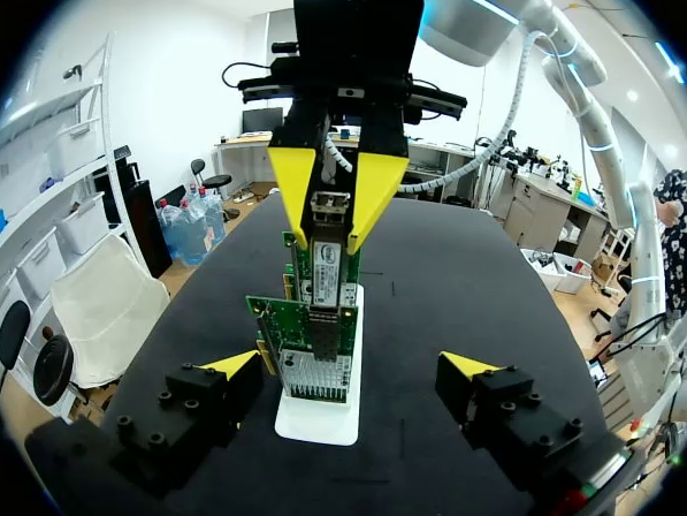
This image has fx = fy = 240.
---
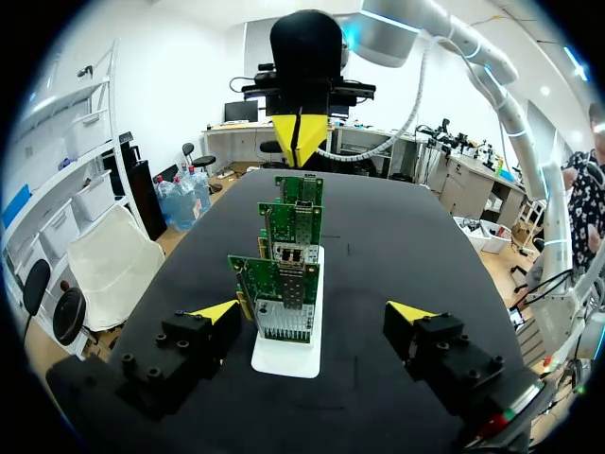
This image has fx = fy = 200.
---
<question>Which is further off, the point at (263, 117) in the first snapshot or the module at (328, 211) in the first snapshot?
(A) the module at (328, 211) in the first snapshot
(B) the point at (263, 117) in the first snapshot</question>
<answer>B</answer>
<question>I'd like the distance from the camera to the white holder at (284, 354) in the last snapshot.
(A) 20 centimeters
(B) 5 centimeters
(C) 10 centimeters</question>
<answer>A</answer>
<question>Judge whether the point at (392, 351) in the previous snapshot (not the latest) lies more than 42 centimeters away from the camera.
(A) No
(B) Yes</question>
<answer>A</answer>
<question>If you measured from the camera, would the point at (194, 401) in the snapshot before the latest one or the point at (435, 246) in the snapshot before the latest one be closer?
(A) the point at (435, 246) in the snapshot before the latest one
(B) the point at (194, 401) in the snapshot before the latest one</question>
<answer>B</answer>
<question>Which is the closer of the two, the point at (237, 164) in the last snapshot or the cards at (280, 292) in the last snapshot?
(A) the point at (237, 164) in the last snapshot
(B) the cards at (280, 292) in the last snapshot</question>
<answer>B</answer>
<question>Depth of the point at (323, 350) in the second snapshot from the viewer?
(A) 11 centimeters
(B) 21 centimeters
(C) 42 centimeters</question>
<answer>B</answer>
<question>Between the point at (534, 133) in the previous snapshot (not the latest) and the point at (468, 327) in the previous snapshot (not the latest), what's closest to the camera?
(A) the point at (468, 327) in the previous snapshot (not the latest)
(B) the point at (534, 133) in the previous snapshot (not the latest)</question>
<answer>A</answer>
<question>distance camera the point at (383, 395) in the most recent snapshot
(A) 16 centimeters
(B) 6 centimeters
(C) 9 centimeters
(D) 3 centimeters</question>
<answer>A</answer>
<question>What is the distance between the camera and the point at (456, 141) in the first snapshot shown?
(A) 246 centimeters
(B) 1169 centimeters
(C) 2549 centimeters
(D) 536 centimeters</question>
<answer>A</answer>
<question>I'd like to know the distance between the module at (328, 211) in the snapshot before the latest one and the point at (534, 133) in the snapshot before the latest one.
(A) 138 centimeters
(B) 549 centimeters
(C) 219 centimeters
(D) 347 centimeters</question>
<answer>D</answer>
